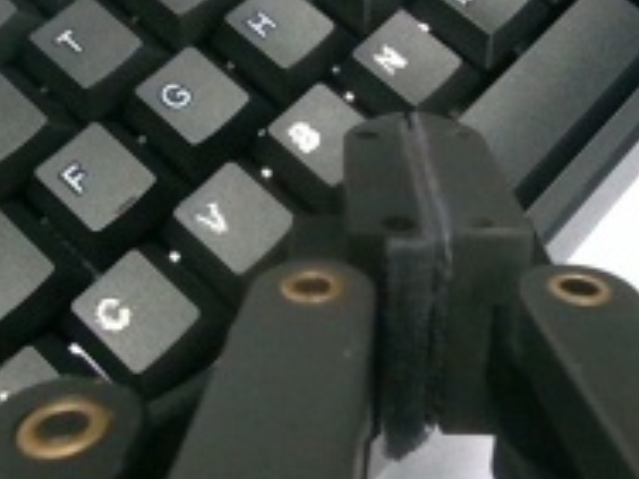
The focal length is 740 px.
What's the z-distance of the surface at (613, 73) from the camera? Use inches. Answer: Somewhere near 4.6 in.
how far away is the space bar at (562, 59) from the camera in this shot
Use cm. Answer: Roughly 11.9 cm.
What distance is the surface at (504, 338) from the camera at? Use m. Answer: 0.074 m or so.
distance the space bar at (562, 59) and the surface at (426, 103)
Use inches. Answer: 1.0 in
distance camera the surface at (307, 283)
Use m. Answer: The depth is 0.074 m.
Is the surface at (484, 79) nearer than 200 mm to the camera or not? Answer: Yes.
